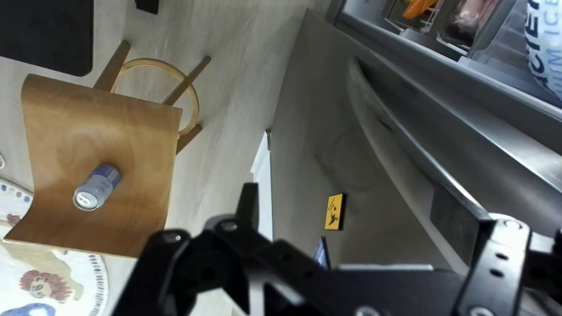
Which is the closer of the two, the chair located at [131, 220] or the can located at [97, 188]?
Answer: the can
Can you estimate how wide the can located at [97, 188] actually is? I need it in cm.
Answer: about 6.8 cm
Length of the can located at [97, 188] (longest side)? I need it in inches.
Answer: about 5.1 in
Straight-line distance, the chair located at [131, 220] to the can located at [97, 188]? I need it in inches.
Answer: about 7.5 in
